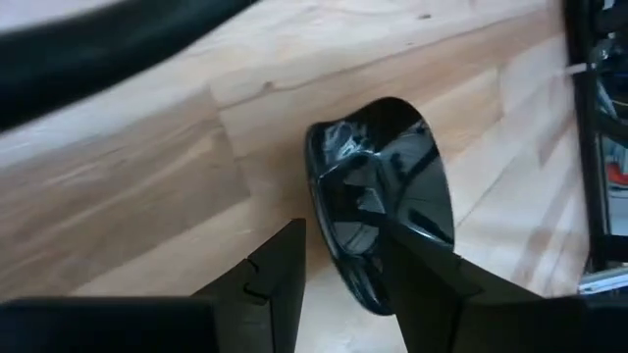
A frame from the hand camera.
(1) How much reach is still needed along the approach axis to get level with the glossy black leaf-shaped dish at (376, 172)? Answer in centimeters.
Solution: 3
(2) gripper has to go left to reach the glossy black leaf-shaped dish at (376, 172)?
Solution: no
